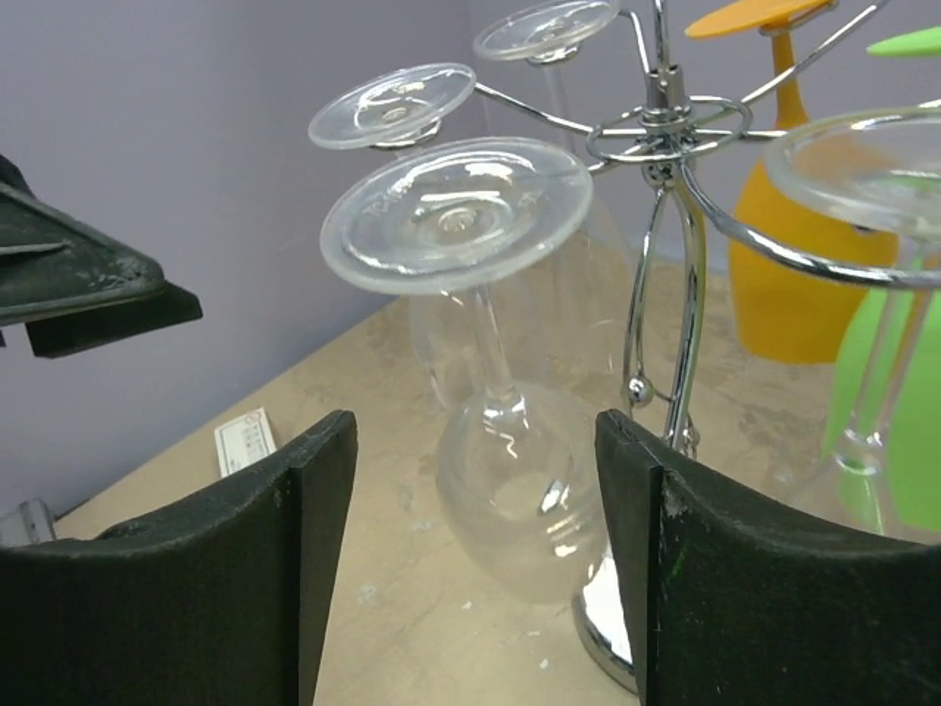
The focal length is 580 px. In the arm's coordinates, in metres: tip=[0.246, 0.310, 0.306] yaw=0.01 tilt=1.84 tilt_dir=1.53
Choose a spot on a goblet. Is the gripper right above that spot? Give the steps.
Goblet: at (456, 216)
Where the gripper would land: (475, 422)
Error right in the image ≈ 0.005 m (measured parallel to the ground, though from here the point appears left of the landing spot)
Error up in the image ≈ 0.028 m
Image right, in the arm's axes = (cos(yaw), sin(yaw)) = (cos(0.01), sin(0.01)) = (1.000, 0.010)
Image up, in the arm's axes = (-sin(yaw), cos(yaw)) = (-0.010, 1.000)
Move = error right × image right + error up × image up = 0.005 × (1.000, 0.010) + 0.028 × (-0.010, 1.000) = (0.005, 0.028) m
Target = tip + move = (0.246, 0.310) + (0.005, 0.028) = (0.251, 0.338) m
Distance to move = √(0.005² + 0.028²) = 0.028 m
Lined up (within 0.02 m)? 0.028 ≥ 0.02, so no
